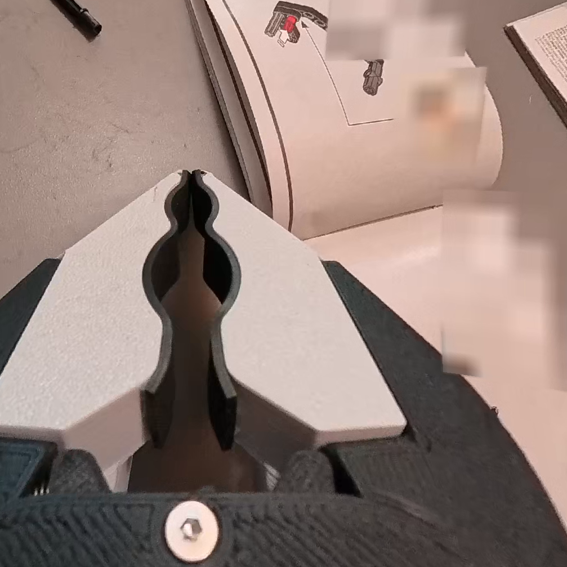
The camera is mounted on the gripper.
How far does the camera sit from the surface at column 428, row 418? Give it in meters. ~0.074 meters
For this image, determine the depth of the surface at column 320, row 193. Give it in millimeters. ~157 millimeters
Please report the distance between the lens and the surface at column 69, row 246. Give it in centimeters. ~12.9 centimeters
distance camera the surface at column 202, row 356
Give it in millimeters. ~145 millimeters
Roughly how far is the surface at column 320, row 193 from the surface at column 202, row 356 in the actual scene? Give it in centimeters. ~6.7 centimeters
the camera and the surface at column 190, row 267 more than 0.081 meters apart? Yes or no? yes
